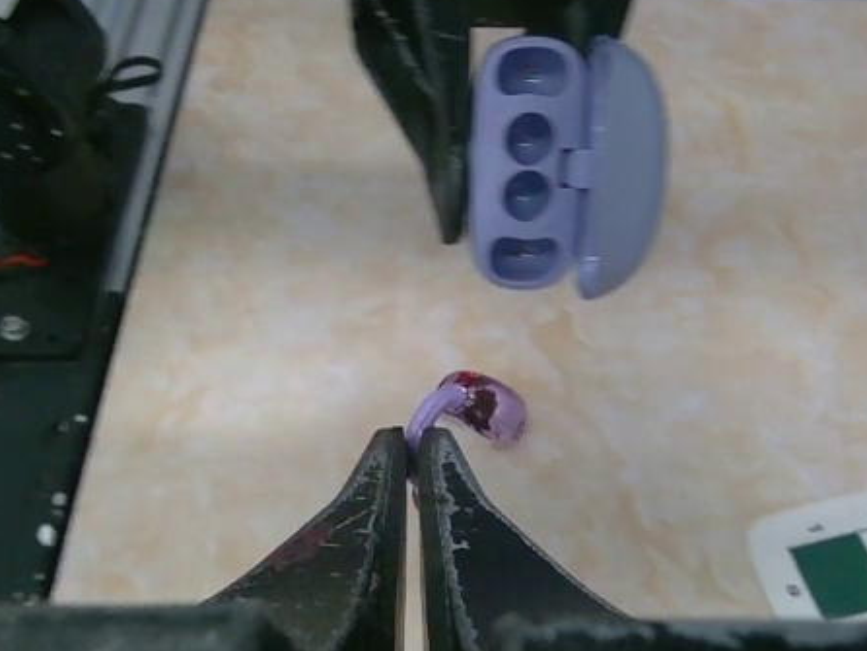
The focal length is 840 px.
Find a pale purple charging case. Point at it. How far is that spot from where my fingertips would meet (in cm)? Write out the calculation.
Where the fingertips would meet: at (417, 450), depth ~ 14.9 cm
Pale purple charging case: at (568, 152), depth ~ 20.7 cm
Forward = object depth - fingertip depth = 20.7 - 14.9 = 5.8 cm
Right of the fingertips ~ 3.6 cm
Down from the fingertips ~ -6.5 cm
Total distance = sqrt(forward**2 + right**2 + down**2) = sqrt(5.8**2 + 3.6**2 + (-6.5)**2) = 9.4 cm
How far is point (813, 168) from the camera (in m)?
0.549
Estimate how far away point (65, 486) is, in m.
0.413
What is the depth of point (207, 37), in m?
0.616
